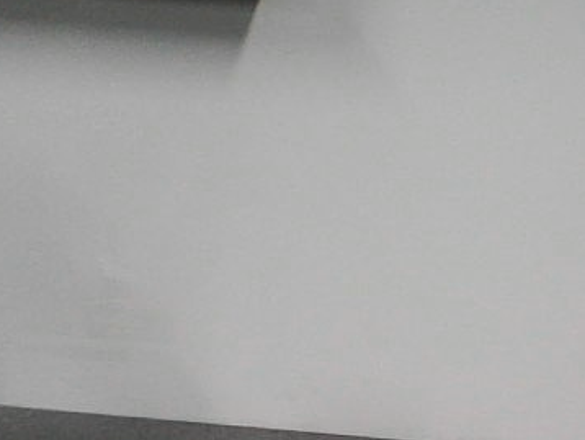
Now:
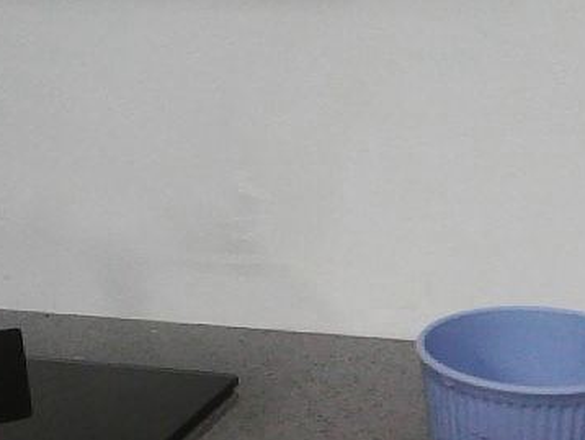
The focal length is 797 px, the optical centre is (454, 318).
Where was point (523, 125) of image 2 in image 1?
[407, 220]
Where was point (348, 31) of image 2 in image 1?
[227, 117]
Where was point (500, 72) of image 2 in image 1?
[384, 167]
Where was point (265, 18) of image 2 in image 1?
[137, 98]
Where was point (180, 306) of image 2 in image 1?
[36, 391]
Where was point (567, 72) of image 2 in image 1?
[451, 171]
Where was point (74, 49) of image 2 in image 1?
out of view
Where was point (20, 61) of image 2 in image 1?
out of view
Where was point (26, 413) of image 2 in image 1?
out of view
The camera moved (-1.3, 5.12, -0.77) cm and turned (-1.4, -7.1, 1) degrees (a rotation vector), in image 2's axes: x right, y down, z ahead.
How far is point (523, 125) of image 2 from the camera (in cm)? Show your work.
Same point in image 1: (407, 220)
Lens distortion: small
With the camera's turn undone = (407, 220) rotated by (1.4, 7.1, -1) degrees = (504, 200)
Shift in y = 200 - 125 = 75 px
Pixels from centre = 200 - 318 = -118 px
Depth = (focal length · move down - pixels from centre · move ahead) / shift = (797 · 5.12 - (-118) · (-0.77)) / 75 = (4080.64 - 90.86) / 75 = 3989.78 / 75 = 53.2 cm
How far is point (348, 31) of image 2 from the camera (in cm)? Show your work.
Same point in image 1: (227, 117)
Lens distortion: small
With the camera's turn undone = (227, 117) rotated by (1.4, 7.1, -1) degrees = (326, 105)
Shift in y = 105 - 31 = 74 px
Pixels from centre = 105 - 318 = -213 px
Depth = (focal length · move down - pixels from centre · move ahead) / shift = (797 · 5.12 - (-213) · (-0.77)) / 74 = (4080.64 - 164.01) / 74 = 3916.63 / 74 = 52.9 cm
